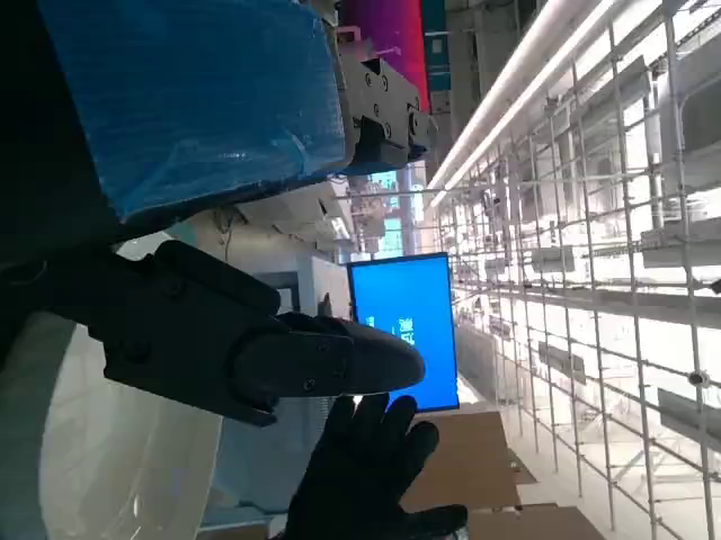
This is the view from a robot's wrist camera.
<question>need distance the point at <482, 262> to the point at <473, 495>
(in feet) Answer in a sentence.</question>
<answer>I get 10.1 ft.</answer>
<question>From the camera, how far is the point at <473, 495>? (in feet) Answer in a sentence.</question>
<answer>Its depth is about 13.2 ft.</answer>
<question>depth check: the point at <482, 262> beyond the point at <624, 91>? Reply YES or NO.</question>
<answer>YES</answer>
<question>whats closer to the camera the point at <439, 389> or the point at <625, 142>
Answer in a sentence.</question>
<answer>That would be the point at <439, 389>.</answer>
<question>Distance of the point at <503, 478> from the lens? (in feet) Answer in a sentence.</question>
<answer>The depth is 13.7 ft.</answer>
